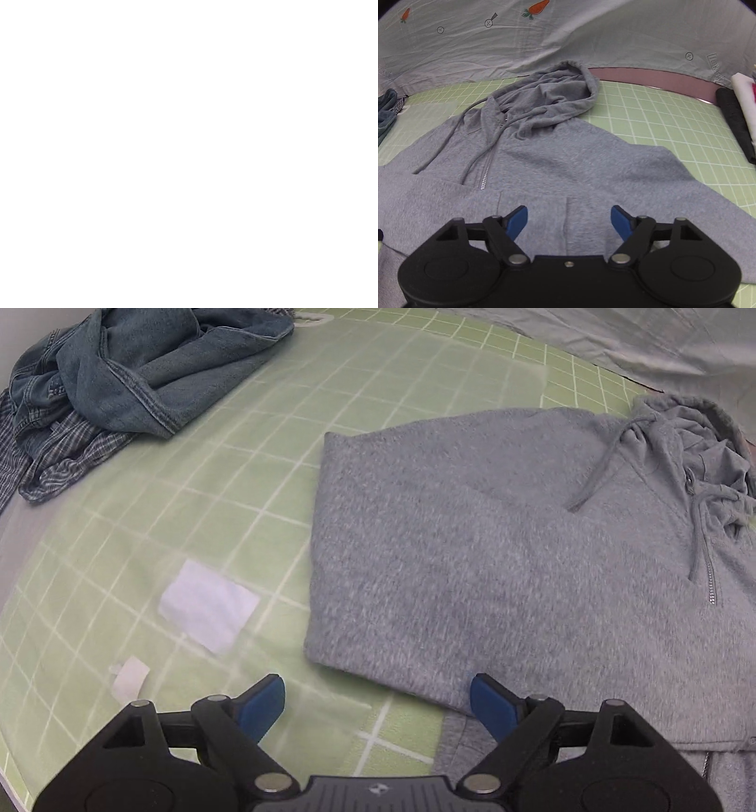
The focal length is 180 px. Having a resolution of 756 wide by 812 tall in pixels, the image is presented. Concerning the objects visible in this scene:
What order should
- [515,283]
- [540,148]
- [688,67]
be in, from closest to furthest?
1. [515,283]
2. [540,148]
3. [688,67]

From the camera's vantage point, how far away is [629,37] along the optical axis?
0.351 m

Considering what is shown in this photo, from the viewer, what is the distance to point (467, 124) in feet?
0.869

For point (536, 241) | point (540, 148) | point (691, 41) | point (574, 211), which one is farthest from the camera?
point (691, 41)

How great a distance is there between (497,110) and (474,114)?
0.049 m

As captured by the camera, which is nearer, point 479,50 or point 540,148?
point 540,148

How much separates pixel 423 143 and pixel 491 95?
0.170 meters

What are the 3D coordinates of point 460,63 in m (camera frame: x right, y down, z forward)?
(-0.346, -0.315, 0.404)

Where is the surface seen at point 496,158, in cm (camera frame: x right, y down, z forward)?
(-10.6, -0.8, 23.2)

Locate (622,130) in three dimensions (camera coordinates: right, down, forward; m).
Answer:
(0.090, -0.060, 0.294)

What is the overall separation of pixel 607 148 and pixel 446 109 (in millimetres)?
386

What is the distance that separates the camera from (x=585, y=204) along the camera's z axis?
19.2 cm

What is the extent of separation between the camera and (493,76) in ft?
1.385

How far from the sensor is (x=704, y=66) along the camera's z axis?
1.169 feet

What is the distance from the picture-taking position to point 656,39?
0.338 meters

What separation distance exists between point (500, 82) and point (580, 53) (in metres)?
0.227

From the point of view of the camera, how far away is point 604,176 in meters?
0.219

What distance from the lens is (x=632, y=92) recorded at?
1.284ft

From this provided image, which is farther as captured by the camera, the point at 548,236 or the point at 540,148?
the point at 540,148

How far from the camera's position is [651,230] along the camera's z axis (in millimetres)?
76

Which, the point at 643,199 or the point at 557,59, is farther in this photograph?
the point at 557,59

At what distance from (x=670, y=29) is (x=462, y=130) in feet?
1.777

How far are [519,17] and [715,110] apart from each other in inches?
24.31
